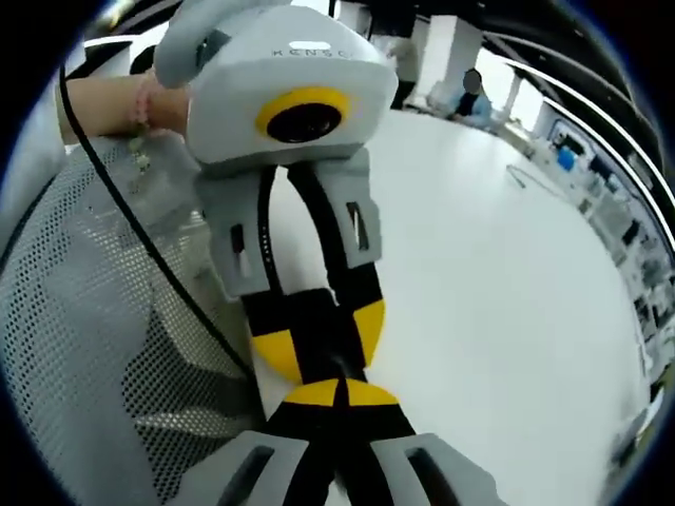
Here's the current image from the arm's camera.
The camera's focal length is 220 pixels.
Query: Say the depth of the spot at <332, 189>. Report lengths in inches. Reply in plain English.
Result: The spot at <332, 189> is at a depth of 4 in.
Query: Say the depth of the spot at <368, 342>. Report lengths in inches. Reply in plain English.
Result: The spot at <368, 342> is at a depth of 5 in.
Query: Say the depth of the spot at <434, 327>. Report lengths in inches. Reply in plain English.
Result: The spot at <434, 327> is at a depth of 7 in.
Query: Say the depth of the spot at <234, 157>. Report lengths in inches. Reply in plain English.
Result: The spot at <234, 157> is at a depth of 3 in.
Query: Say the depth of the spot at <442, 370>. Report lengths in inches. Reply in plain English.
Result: The spot at <442, 370> is at a depth of 6 in.
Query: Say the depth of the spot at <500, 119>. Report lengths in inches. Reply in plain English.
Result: The spot at <500, 119> is at a depth of 70 in.
